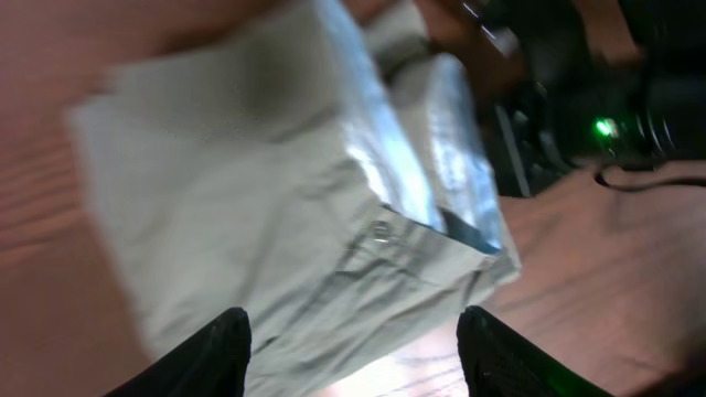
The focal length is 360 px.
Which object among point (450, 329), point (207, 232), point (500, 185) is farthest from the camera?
point (450, 329)

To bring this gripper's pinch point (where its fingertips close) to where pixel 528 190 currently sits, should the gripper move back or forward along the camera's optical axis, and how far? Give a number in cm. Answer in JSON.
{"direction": "forward", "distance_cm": 12.0}

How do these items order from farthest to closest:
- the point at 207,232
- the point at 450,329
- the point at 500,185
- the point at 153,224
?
1. the point at 450,329
2. the point at 153,224
3. the point at 207,232
4. the point at 500,185

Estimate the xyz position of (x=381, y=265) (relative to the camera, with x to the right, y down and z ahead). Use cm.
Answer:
(1.9, 5.0, 27.4)

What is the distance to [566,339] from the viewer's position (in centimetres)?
33.2

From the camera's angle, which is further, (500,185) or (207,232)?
(207,232)

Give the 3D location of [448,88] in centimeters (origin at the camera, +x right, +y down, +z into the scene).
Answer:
(6.6, -7.9, 25.6)

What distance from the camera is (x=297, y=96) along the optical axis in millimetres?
294

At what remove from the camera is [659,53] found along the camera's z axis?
0.15 m

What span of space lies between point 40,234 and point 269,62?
9.23 inches

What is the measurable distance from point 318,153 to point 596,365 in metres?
0.33

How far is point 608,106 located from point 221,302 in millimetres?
261

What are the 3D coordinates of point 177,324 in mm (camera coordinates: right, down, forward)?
(-125, 88, 248)

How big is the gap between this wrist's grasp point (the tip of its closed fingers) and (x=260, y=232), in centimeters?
17.1

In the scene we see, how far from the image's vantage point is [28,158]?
28.5cm

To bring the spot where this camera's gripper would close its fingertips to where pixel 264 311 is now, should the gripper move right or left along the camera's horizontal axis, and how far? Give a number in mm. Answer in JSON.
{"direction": "left", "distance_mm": 65}

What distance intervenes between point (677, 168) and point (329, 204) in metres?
0.33

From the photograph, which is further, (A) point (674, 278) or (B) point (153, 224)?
(A) point (674, 278)

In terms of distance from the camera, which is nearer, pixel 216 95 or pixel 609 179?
pixel 216 95

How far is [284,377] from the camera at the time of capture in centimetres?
27.6

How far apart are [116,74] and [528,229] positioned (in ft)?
1.23

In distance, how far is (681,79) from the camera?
151 mm

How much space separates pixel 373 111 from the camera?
25.8cm

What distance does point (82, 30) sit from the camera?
0.929 ft

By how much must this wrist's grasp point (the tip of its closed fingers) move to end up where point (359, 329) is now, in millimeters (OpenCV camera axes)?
(4, 66, 180)

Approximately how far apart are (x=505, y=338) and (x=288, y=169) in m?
0.21

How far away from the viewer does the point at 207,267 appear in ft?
0.81
